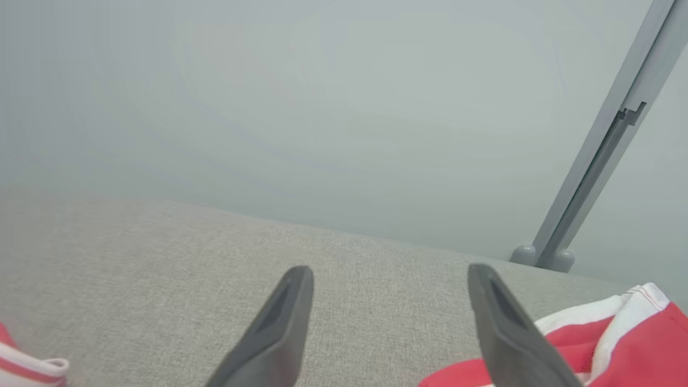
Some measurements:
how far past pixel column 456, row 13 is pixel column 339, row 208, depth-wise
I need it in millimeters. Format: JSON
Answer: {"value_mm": 124}
